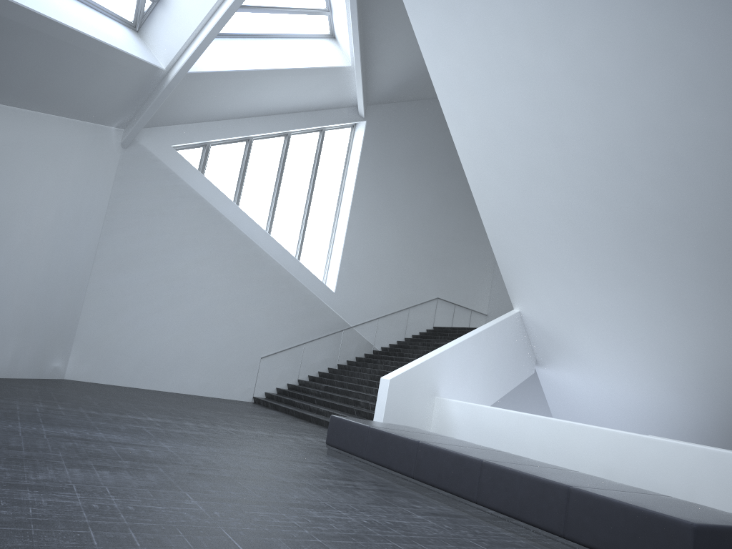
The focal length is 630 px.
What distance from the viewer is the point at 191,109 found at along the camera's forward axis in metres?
15.9

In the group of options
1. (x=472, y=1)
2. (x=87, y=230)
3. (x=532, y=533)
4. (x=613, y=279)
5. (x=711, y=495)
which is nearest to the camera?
(x=532, y=533)

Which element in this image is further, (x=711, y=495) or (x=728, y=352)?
(x=728, y=352)

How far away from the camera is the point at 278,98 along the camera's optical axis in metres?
17.6

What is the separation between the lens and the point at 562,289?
47.6ft

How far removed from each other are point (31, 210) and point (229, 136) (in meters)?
6.46

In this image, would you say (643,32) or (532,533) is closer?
(532,533)

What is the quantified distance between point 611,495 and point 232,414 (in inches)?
361

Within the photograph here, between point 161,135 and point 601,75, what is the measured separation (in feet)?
35.4

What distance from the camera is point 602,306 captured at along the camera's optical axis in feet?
44.6

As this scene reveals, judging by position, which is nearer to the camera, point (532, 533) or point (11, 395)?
point (532, 533)

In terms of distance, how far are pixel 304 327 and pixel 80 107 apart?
356 inches

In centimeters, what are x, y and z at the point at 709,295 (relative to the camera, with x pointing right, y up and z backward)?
(579, -36, -1069)

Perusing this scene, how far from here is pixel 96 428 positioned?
7.81 metres

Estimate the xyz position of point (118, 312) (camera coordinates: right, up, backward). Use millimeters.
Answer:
(-5939, -900, -15200)

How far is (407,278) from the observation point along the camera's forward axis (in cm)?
2268

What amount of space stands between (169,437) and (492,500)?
4.27 meters

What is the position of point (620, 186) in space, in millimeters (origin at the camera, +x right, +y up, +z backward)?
(4313, 1498, -10759)

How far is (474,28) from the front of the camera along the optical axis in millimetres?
11212

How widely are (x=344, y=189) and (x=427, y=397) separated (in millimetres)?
9601

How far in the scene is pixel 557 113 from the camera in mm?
10872

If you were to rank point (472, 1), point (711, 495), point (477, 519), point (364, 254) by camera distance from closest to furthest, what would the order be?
point (477, 519) < point (711, 495) < point (472, 1) < point (364, 254)

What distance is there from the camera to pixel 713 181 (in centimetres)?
911
